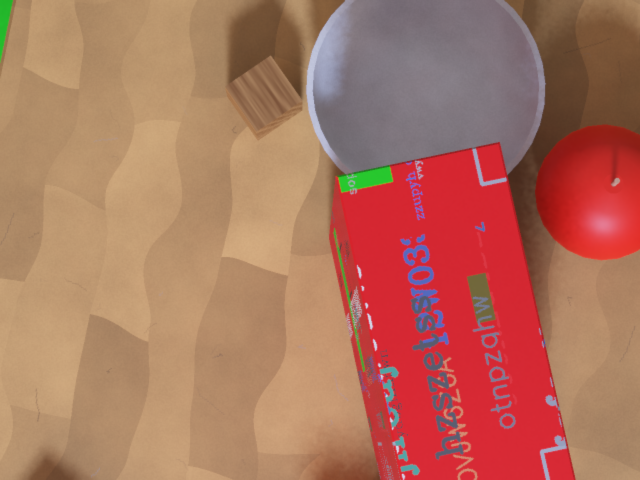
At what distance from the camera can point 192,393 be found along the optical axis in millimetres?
914

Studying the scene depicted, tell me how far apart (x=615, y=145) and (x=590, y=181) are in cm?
2.2

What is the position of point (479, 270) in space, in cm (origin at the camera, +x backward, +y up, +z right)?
(-70.5, -1.2, 6.0)

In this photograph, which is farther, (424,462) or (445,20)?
(445,20)

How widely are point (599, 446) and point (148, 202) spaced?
252 mm

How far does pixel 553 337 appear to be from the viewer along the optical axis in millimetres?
919

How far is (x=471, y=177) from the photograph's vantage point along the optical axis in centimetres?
70.9

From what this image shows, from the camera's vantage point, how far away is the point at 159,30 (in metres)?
0.934

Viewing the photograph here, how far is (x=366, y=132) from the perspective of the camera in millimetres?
924

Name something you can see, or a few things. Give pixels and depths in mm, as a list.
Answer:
- cube (264, 98): 903 mm

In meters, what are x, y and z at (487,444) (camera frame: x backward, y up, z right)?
(-0.698, -0.076, 0.063)

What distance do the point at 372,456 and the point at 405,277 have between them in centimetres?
22.6

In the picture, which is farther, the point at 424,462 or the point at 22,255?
the point at 22,255

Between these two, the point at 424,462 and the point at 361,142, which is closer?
the point at 424,462

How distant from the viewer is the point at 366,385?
837 mm

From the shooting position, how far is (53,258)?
92.1cm

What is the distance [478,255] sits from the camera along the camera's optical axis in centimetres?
70.6

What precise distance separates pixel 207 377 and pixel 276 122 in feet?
0.424
